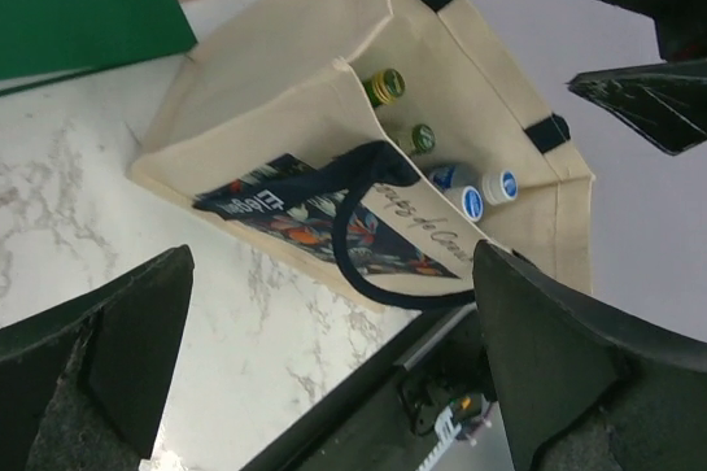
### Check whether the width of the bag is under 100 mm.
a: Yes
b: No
b

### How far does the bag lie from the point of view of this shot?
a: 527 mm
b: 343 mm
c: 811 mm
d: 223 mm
b

